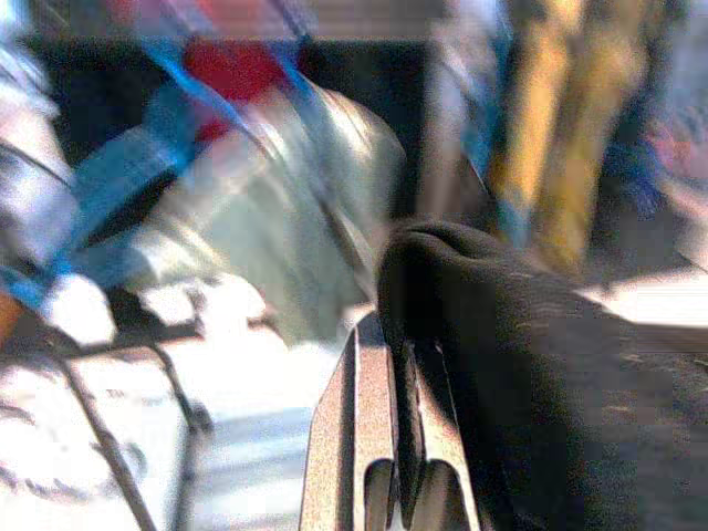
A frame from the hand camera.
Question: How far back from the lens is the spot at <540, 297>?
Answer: approx. 69 millimetres

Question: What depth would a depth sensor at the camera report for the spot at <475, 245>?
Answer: approx. 81 millimetres

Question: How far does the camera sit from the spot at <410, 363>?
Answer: approx. 80 millimetres

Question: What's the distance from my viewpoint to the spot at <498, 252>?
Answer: approx. 79 millimetres

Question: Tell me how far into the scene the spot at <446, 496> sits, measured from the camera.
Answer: approx. 64 millimetres

